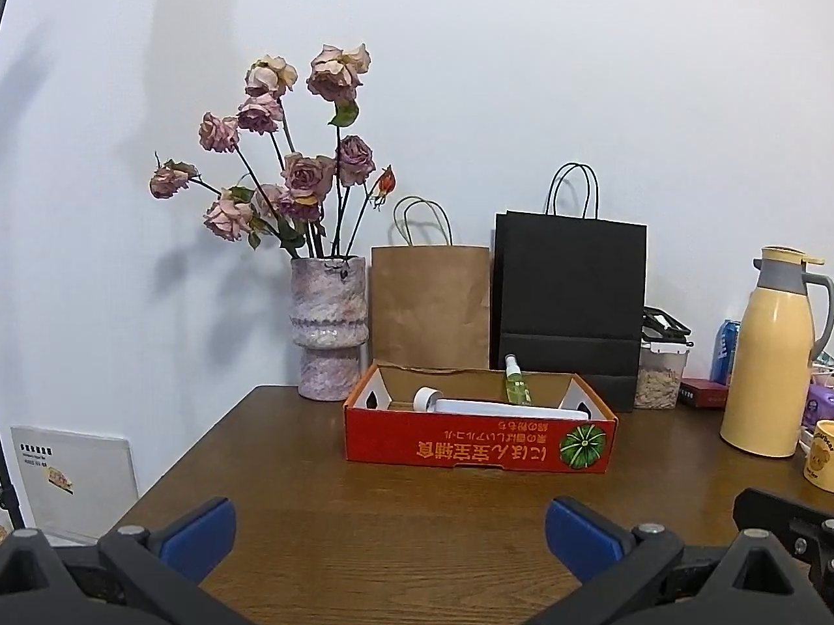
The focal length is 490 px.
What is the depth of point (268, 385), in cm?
94.6
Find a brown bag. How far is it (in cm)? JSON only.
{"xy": [432, 318], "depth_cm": 82.1}
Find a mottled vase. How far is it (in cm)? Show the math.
Position in the image: (330, 311)
Endpoints: (293, 329), (367, 328)
Apparent size = sqrt((367 - 293)^2 + (329 - 328)^2) = 74 px
Real size: about 12.5 cm
Distance from the camera = focal length * real size / apparent size = 490 * 12.5 / 74 = 82.8 cm
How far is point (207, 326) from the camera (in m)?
0.922
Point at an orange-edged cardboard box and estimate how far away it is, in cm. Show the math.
Position in the image: (385, 429)
Endpoints: (344, 411), (616, 426)
Apparent size = sqrt((616 - 344)^2 + (426 - 411)^2) = 272 px
Real size: about 32.8 cm
Distance from the camera = focal length * real size / apparent size = 490 * 32.8 / 272 = 59.1 cm
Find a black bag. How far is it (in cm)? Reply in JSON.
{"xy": [565, 276], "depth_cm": 75.1}
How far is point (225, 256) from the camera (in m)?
0.884
